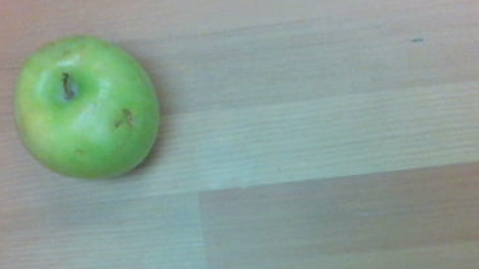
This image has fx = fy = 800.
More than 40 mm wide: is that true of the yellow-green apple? yes
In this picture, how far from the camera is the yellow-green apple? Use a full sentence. The camera sees the yellow-green apple at a depth of 364 mm.
